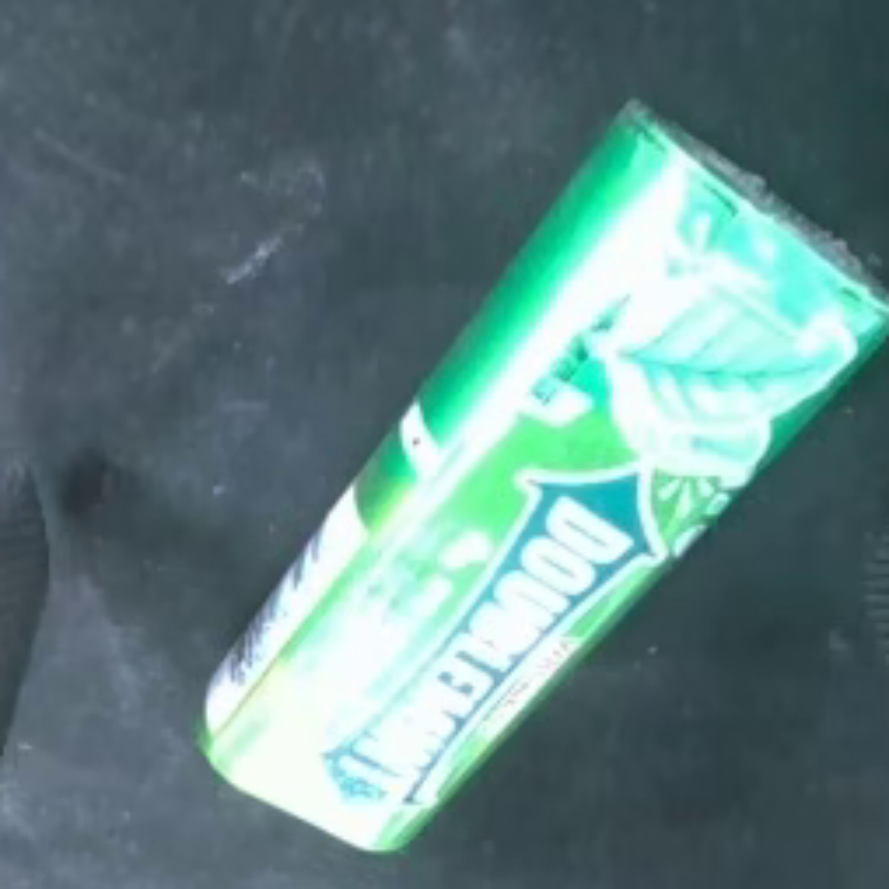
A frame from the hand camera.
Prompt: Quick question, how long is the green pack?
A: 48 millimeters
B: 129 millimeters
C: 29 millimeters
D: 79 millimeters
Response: D

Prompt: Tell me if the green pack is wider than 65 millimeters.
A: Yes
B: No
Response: B

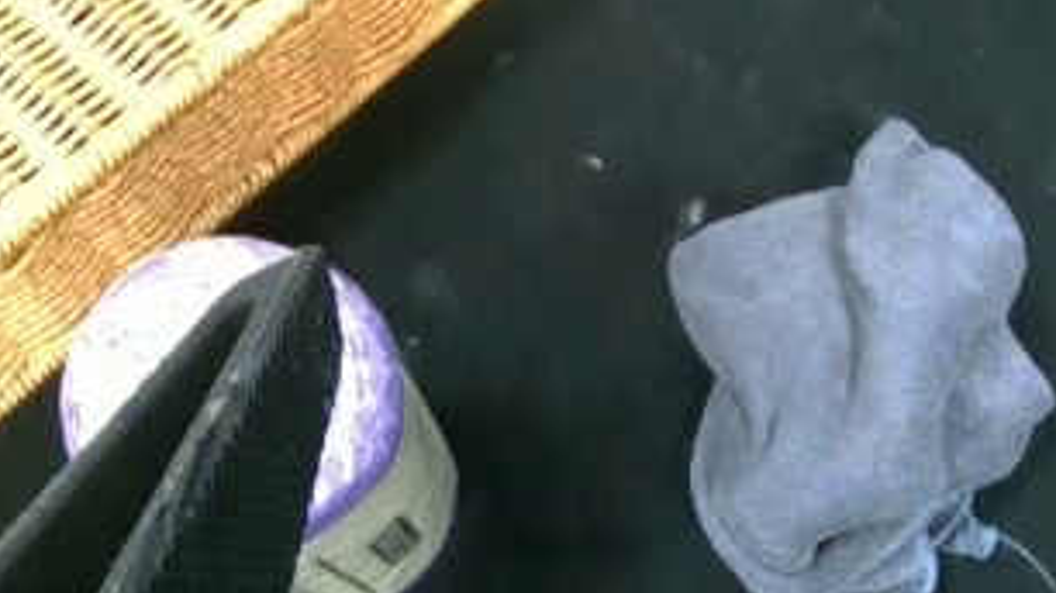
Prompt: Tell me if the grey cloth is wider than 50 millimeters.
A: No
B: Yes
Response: B

